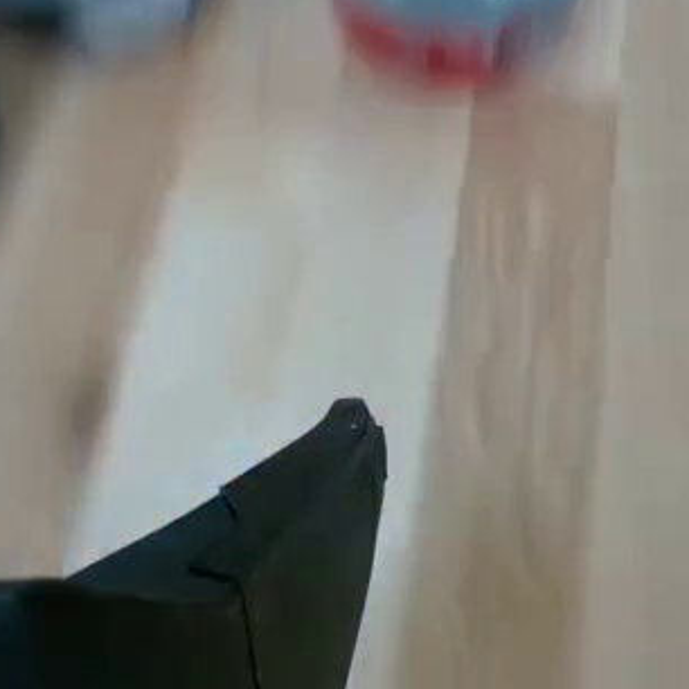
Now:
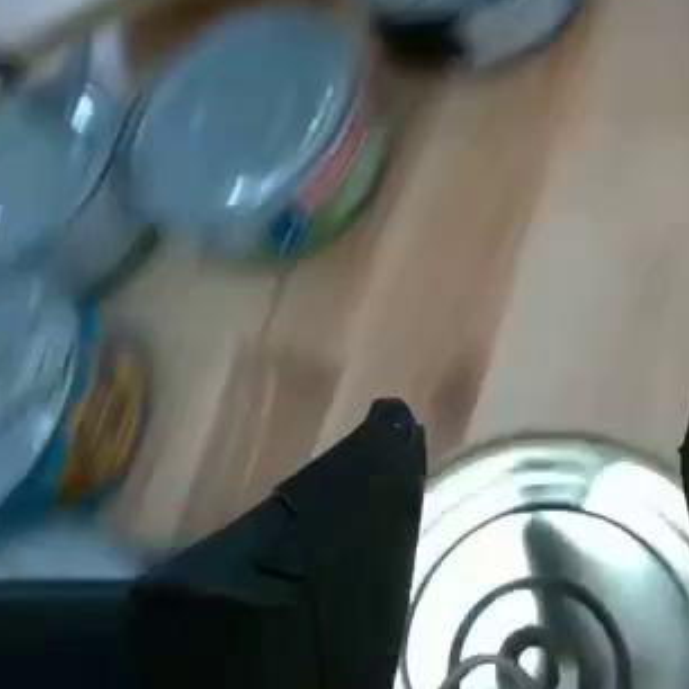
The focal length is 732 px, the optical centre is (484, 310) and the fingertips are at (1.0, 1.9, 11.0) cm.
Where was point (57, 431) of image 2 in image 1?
out of view
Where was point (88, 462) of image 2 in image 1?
out of view
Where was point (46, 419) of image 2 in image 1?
out of view
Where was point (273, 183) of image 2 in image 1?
out of view
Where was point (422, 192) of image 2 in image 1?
[42, 188]
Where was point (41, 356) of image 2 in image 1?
out of view
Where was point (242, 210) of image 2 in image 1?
out of view
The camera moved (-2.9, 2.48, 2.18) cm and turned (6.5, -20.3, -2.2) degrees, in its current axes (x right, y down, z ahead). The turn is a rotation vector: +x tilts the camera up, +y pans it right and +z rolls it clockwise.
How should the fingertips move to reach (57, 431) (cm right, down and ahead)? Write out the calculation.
In image 1: out of view, so can't triangulate
Depth by eye ≈ 20.0 cm
Right of the camera = (x − centre x) × depth / focal length = (57 − 484) × 20.0 / 732 = -11.7 cm
Down from the camera = (y − centre y) × depth / focal length = (431 − 310) × 20.0 / 732 = 3.3 cm
From the fingertips = (right, down, depth) − fingertips = (-11.7, 3.3, 20.0) − (1.0, 1.9, 11.0) = (-12.7, 1.4, 9.0) cm
If I closed now, would that point be between the fingertips? no
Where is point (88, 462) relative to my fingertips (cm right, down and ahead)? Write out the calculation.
In image 1: out of view, so can't triangulate
Depth by eye ≈ 21.1 cm
Right of the camera = (x − centre x) × depth / focal length = (88 − 484) × 21.1 / 732 = -11.4 cm
Down from the camera = (y − centre y) × depth / focal length = (462 − 310) × 21.1 / 732 = 4.4 cm
From the fingertips = (right, down, depth) − fingertips = (-11.4, 4.4, 21.1) − (1.0, 1.9, 11.0) = (-12.4, 2.5, 10.1) cm
If I closed now, would that point be between the fingertips? no
